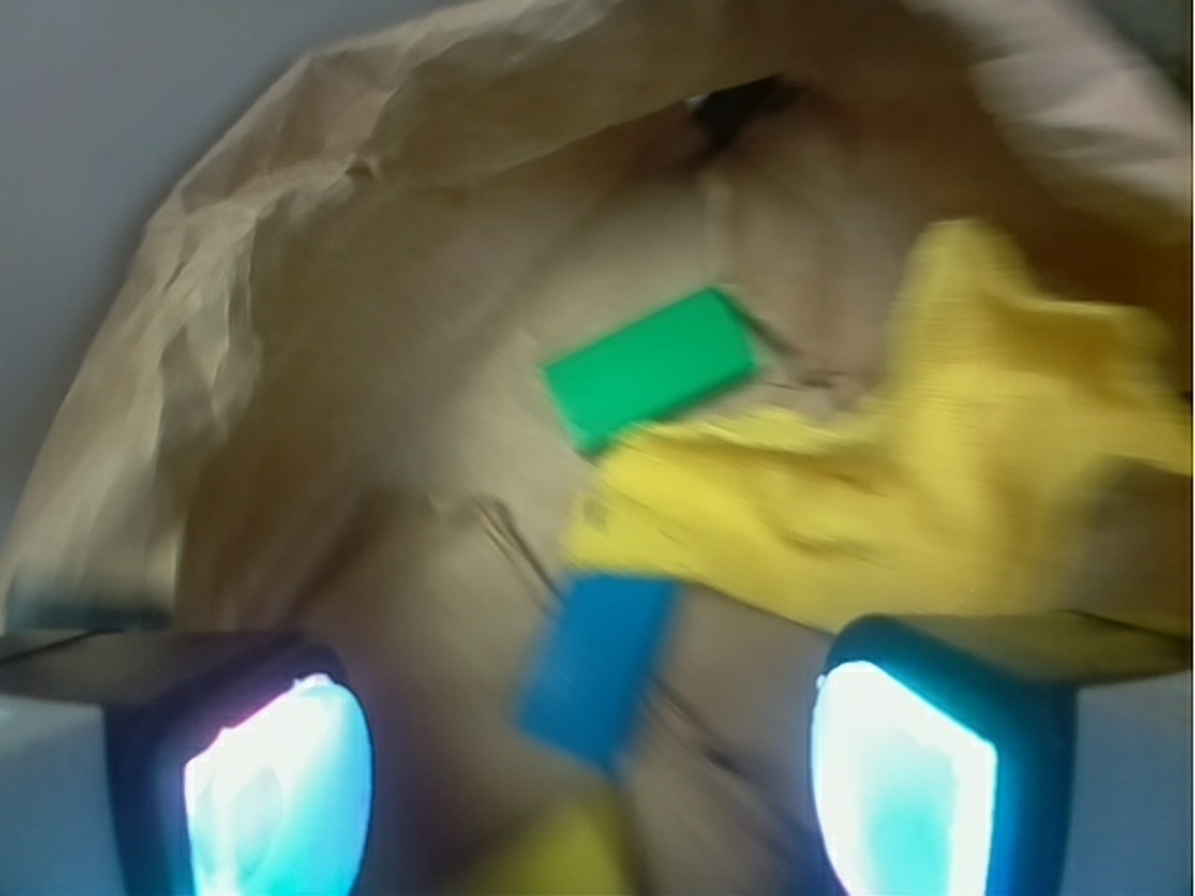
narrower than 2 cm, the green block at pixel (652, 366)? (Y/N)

N

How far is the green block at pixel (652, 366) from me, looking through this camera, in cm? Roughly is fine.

18 cm

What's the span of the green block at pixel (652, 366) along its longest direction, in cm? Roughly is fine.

7 cm

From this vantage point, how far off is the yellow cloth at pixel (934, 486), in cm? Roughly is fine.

17 cm

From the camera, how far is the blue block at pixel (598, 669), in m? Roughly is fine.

0.16 m

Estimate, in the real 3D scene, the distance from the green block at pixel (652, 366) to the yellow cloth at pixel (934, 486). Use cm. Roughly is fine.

9 cm

